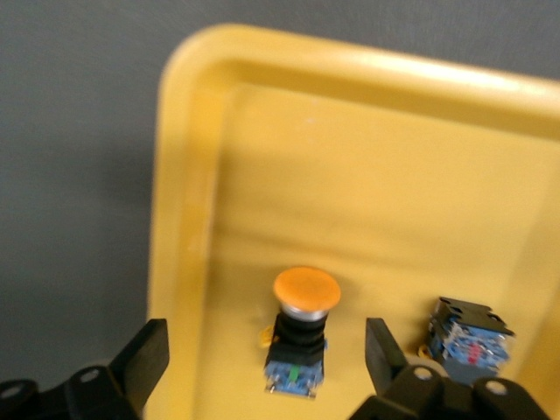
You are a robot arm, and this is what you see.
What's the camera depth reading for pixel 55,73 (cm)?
19.9 centimeters
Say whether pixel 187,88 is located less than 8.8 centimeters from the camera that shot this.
no
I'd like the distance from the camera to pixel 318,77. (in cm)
16.7 centimeters
